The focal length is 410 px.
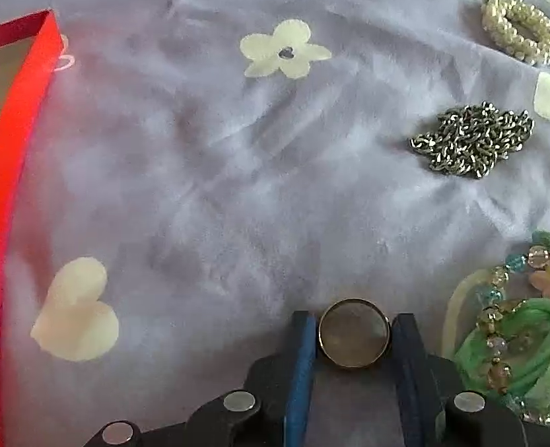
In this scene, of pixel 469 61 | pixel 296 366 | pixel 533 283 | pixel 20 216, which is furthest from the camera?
pixel 469 61

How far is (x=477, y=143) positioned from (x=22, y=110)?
206 mm

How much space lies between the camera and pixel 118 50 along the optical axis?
0.194 metres

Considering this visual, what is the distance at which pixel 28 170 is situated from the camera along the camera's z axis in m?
0.158

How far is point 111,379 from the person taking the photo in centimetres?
11.5

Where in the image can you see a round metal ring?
(355, 333)

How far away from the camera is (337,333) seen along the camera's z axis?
12.0 cm

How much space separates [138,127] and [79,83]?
0.055 meters

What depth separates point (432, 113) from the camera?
16.7 cm

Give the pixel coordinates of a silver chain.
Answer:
(471, 138)

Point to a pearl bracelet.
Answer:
(523, 30)

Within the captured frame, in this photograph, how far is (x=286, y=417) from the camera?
78 millimetres

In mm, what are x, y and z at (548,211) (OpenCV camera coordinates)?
(114, -5, 144)

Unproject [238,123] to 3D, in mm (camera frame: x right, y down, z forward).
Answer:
(-16, -41, 165)

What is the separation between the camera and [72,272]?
135 mm

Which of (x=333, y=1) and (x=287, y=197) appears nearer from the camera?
(x=287, y=197)

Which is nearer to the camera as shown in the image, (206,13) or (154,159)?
(154,159)

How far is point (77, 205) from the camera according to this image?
0.489 ft

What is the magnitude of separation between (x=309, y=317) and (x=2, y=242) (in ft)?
0.405

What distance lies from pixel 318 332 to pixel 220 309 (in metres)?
0.032

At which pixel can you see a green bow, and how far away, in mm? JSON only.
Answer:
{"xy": [535, 352], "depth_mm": 98}
